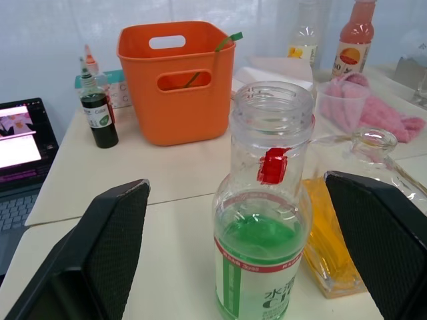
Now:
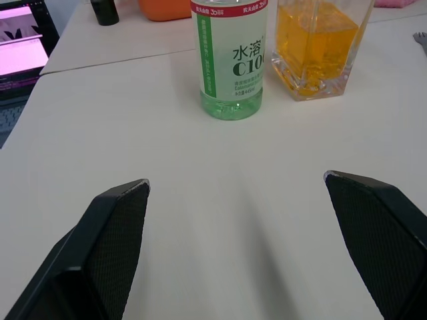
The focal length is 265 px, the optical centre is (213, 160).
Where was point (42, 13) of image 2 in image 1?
[38, 111]
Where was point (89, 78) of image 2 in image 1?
hidden
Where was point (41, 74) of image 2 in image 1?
[27, 225]
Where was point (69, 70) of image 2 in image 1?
[61, 218]
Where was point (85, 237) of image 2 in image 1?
on the gripper
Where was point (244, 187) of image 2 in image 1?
out of view
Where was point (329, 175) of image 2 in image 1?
on the gripper
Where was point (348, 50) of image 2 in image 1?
hidden
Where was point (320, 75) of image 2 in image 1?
[356, 279]
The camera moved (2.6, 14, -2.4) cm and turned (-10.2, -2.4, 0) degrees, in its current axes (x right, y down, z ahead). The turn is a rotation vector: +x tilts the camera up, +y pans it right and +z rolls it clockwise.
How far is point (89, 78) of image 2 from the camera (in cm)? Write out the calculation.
Same point in image 1: hidden, so can't triangulate
Depth ≈ 34.3 cm
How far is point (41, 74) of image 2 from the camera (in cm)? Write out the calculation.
Same point in image 1: (27, 225)
Lens distortion: small
Without the rotation = (27, 225) rotated by (10.2, 2.4, 0) degrees = (48, 175)
Shift in y = 175 − 74 = 101 px
Pixels from centre = 175 − 160 = 15 px
Depth = (focal length × move down − pixels from centre × move ahead) / shift = (265 × 14 − 15 × (-2.4)) / 101 = (3710 − (-36)) / 101 = 3746 / 101 = 37.1 cm
